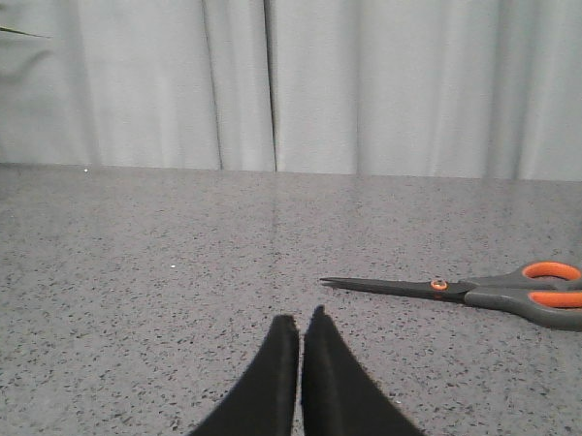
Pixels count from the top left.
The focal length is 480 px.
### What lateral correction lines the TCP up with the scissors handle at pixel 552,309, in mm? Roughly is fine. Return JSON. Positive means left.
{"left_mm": -154}

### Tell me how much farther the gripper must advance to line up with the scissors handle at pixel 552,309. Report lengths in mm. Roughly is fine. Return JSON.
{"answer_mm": 155}

